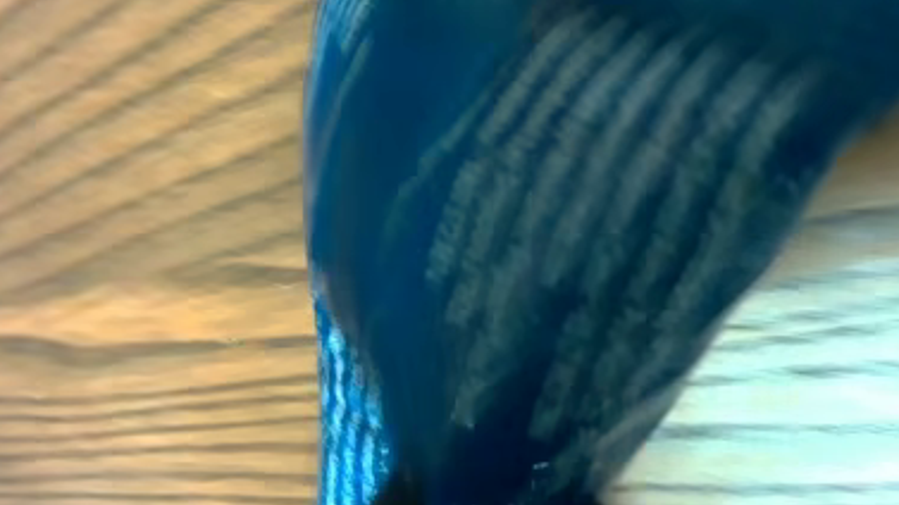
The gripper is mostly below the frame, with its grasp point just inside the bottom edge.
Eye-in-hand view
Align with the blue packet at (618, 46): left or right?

right

